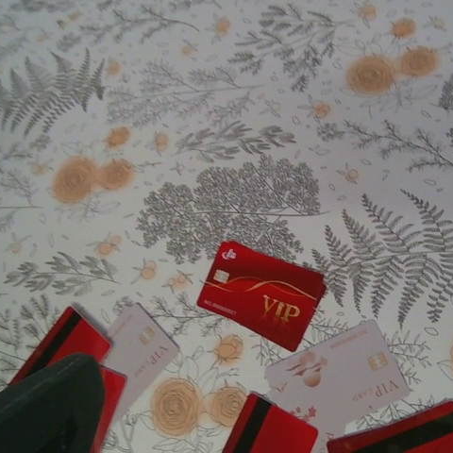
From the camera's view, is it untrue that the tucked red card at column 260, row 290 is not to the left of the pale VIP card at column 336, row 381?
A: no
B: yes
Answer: B
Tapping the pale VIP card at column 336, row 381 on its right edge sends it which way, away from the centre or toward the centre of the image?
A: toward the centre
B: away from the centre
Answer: A
